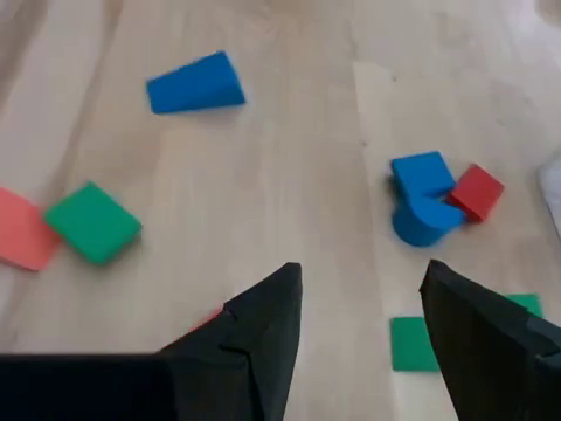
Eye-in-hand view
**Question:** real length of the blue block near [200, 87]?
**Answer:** Around 0.061 meters

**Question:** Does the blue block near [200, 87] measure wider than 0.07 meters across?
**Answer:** No

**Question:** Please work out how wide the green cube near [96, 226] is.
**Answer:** Around 0.039 meters

